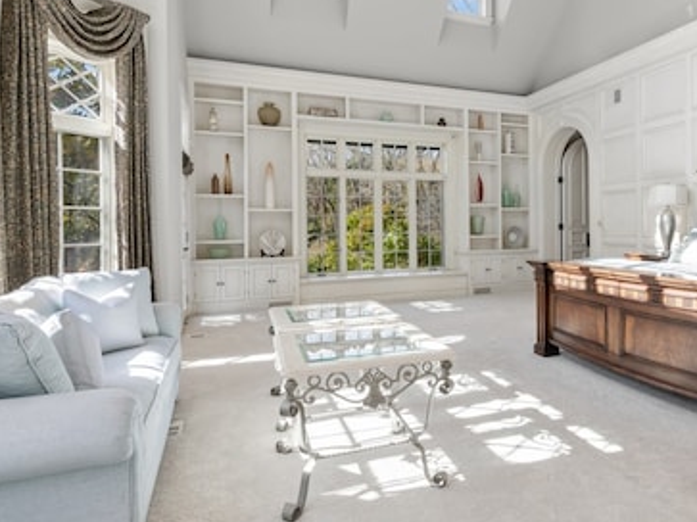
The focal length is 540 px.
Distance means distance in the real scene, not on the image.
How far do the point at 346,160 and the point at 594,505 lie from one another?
6314 mm

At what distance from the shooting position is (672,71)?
5.22 metres

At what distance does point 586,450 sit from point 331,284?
5114 millimetres

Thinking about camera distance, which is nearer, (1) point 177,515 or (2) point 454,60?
(1) point 177,515

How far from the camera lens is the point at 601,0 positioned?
621cm

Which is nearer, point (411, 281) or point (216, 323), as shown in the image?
point (216, 323)

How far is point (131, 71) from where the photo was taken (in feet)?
14.9

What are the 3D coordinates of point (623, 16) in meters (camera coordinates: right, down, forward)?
(3.35, -3.00, 5.91)

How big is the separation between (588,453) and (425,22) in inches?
240

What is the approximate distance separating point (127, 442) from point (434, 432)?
1.58 metres

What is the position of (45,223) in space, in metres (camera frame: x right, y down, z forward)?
(-1.82, -0.25, 3.78)

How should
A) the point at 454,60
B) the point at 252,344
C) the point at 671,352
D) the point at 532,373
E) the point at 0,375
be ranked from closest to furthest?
1. the point at 0,375
2. the point at 671,352
3. the point at 532,373
4. the point at 252,344
5. the point at 454,60

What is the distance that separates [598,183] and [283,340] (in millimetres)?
5307

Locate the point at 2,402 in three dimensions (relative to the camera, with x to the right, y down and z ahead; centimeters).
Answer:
(-94, 39, 177)

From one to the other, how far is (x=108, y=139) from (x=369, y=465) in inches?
137

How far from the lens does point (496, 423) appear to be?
9.37 ft

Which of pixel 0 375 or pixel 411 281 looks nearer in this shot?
pixel 0 375

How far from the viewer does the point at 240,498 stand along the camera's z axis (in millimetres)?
2324

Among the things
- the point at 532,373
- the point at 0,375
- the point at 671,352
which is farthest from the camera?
the point at 532,373

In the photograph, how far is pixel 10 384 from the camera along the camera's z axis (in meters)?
1.90

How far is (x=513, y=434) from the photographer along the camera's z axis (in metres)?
2.69

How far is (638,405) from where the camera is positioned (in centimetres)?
293

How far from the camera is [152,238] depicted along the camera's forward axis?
4929 millimetres
